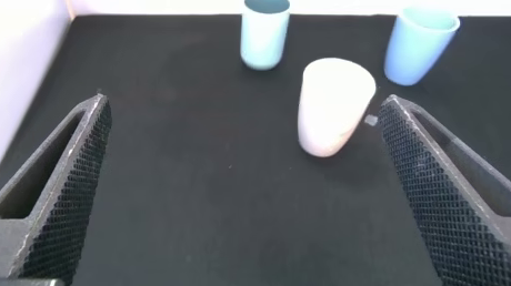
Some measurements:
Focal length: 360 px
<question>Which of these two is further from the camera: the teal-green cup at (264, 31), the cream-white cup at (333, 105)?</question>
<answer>The teal-green cup.</answer>
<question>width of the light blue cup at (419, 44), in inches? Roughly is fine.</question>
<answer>Approx. 3 in.</answer>
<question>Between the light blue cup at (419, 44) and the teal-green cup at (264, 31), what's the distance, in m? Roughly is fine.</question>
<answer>Approx. 0.21 m.</answer>
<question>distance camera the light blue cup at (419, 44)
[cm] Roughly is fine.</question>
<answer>Approx. 48 cm.</answer>
